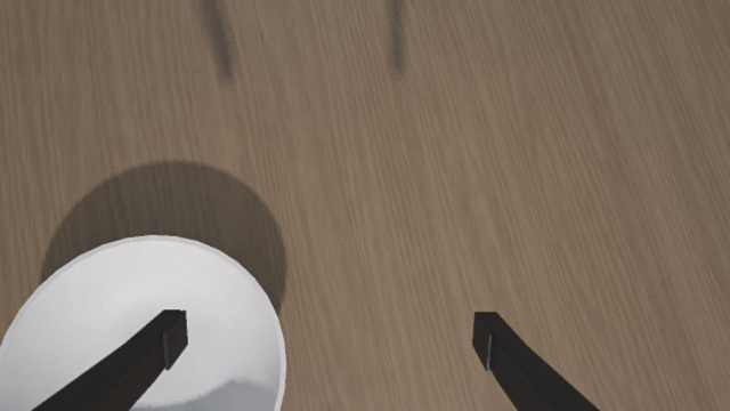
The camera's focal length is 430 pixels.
If the hand keeps moving straight where it points, how far until the fingertips are level with the bowl located at (123, 301)?
Answer:
About 0.100 m
Shift the hand to face the surface at (156, 395): how much over and up or down?
Answer:
Left: 0.111 m, down: 0.086 m
Tell me whether the jaws would still fall short of the surface at (696, 271) once pushed 0.33 m along their axis.
Answer:
No
Is 0.1 m more than the distance from the fingertips to the surface at (461, 283)?
Answer:
No
